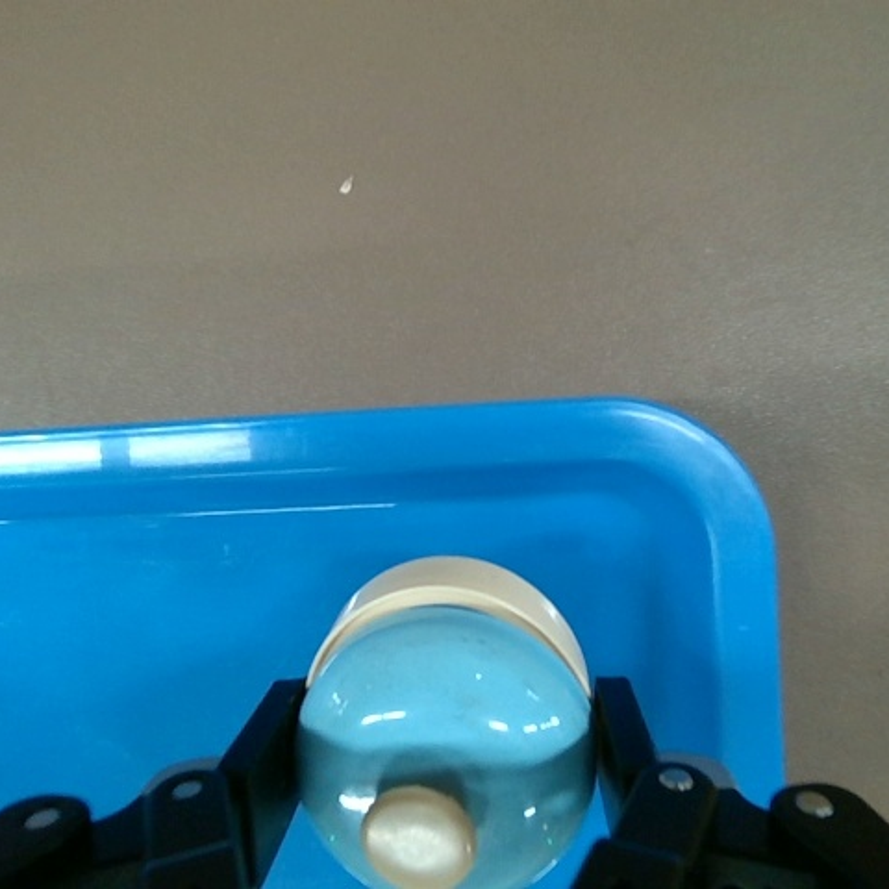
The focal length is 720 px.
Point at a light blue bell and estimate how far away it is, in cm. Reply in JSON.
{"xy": [447, 713], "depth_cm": 12.1}
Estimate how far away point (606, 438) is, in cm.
15.7
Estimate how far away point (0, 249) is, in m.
0.20
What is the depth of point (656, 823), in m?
0.10
